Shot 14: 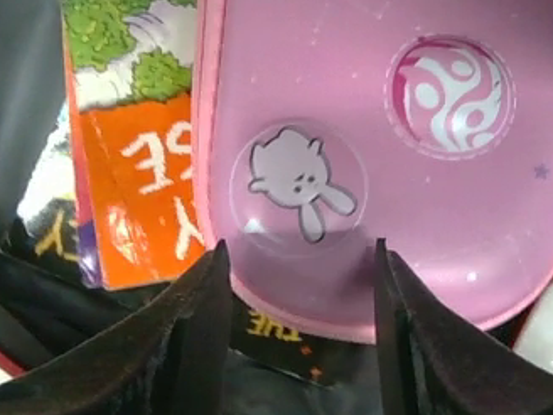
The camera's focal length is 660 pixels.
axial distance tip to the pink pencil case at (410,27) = 5 centimetres.
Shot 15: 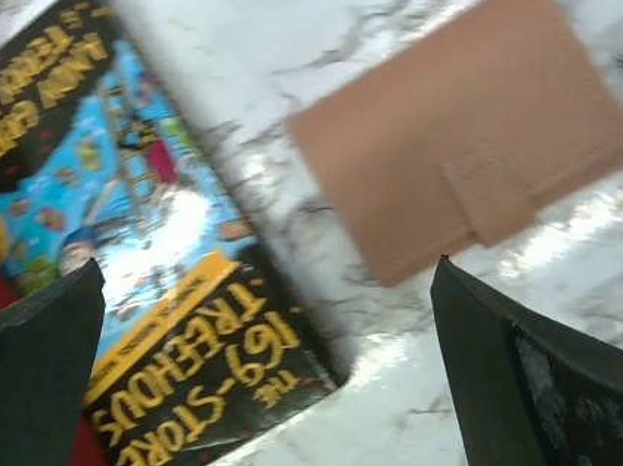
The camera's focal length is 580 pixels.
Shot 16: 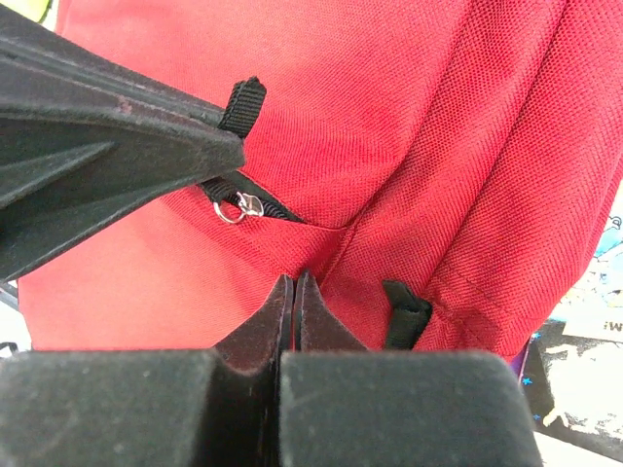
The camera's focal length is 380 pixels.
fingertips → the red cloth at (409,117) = 7 centimetres.
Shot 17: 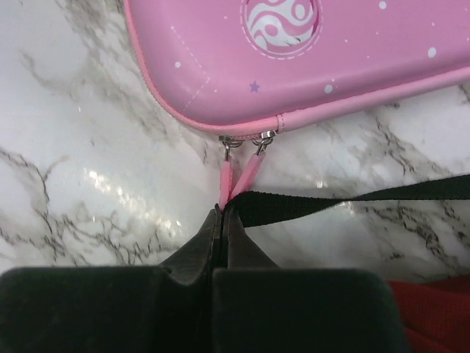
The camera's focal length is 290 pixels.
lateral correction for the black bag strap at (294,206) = Right.
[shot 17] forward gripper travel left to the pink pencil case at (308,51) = 2 centimetres.
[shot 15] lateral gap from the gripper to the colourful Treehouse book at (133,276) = 6 centimetres left.
